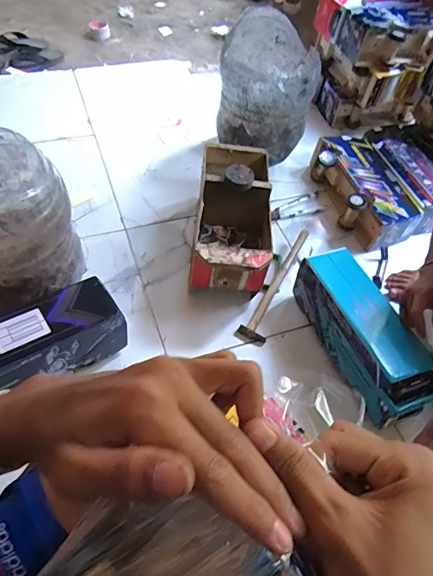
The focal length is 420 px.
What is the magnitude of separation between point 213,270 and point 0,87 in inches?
42.15

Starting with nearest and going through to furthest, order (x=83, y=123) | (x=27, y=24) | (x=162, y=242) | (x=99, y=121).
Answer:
(x=162, y=242) < (x=99, y=121) < (x=83, y=123) < (x=27, y=24)

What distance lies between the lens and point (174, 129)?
1323 mm

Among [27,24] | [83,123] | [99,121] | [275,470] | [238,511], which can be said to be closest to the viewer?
[238,511]

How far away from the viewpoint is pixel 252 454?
21.0cm

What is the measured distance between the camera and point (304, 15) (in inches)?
80.52

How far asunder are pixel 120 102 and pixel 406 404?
1232 millimetres

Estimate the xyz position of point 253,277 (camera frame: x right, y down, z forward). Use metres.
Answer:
(0.084, -0.023, 0.953)

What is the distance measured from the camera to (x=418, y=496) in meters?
0.19

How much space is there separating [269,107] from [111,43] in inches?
38.72

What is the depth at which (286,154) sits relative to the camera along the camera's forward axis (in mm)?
1197

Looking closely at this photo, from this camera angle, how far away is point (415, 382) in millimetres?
733

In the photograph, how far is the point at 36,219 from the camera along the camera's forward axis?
69.5cm

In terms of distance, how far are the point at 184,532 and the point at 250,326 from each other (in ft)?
2.42

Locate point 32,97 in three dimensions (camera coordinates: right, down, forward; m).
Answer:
(-0.618, -0.641, 1.436)

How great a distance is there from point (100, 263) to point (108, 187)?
26.3cm

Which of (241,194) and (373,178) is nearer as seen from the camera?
(241,194)

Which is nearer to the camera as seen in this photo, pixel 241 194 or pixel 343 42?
pixel 241 194

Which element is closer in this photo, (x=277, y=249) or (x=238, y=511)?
(x=238, y=511)

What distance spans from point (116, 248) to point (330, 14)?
3.236 ft

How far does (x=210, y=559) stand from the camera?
19.7 cm

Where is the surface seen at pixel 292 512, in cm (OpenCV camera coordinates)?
(3.7, 11.0, 20.1)

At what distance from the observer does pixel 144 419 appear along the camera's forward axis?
194 millimetres
